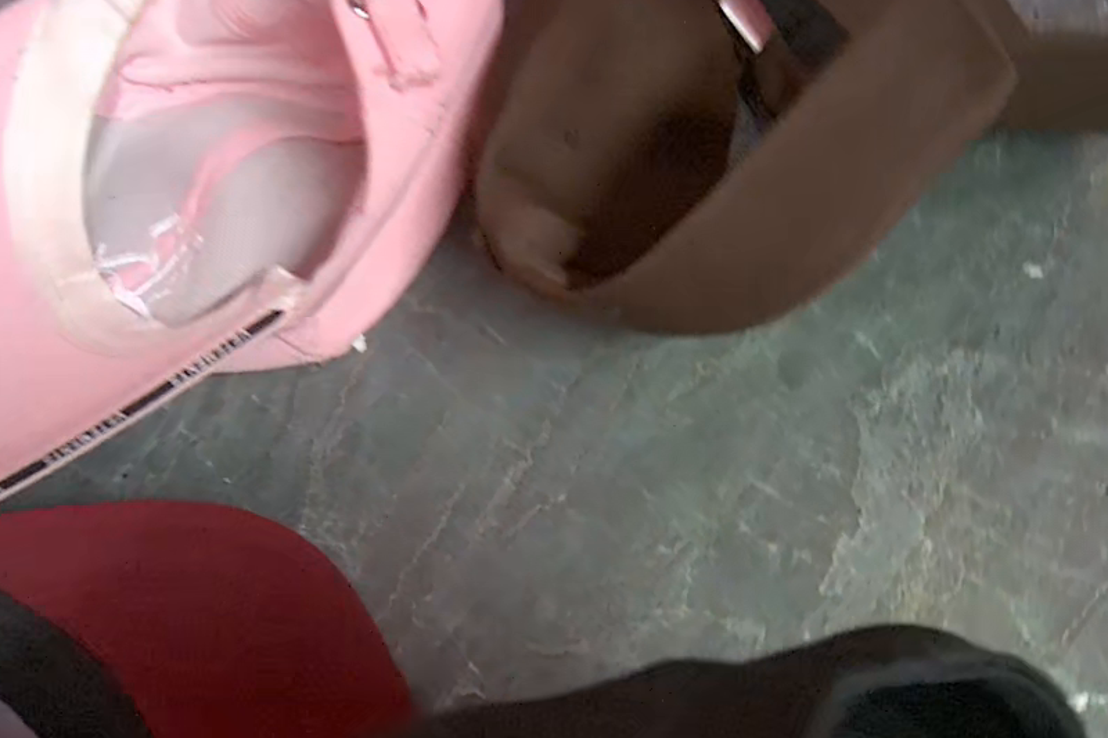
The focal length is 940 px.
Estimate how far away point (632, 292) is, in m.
0.24
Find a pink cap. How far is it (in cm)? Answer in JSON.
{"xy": [151, 190], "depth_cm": 36.3}
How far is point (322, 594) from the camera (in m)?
0.29
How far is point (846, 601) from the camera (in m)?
0.28
